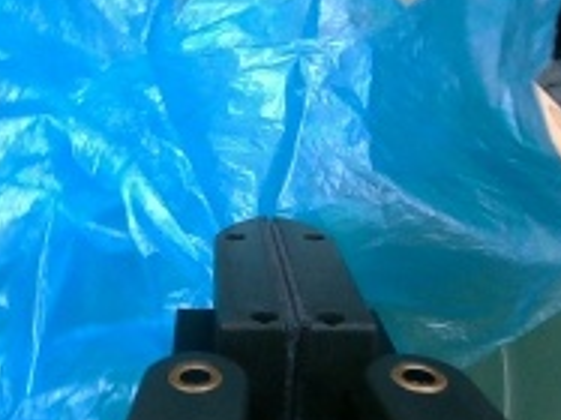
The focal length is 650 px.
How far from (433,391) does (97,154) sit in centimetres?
11.3

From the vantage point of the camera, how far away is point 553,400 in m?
0.154

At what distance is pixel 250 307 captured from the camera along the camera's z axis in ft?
0.268

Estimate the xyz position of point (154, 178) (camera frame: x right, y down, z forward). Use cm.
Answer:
(-3.1, -0.8, 15.9)

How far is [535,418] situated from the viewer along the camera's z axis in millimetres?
156

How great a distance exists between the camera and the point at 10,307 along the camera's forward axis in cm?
13.0

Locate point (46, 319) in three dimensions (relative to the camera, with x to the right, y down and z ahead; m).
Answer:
(-0.048, 0.023, 0.130)

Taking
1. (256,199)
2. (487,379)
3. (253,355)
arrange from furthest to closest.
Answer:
(487,379)
(256,199)
(253,355)

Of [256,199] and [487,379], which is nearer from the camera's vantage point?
[256,199]

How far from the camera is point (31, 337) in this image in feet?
0.414

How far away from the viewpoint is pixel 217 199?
157 mm

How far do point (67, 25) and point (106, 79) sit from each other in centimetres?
1.7

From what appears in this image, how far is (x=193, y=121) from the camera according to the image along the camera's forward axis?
167 millimetres

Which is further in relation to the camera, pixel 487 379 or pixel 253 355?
pixel 487 379

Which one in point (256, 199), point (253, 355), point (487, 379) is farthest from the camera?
point (487, 379)

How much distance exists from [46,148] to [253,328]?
3.99 inches

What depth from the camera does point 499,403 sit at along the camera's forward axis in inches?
6.68

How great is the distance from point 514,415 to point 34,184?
128mm

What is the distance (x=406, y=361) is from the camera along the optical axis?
0.076m

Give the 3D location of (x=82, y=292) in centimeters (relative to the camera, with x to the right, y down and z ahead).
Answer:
(-4.3, 1.8, 13.6)

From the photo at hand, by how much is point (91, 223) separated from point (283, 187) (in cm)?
4.6
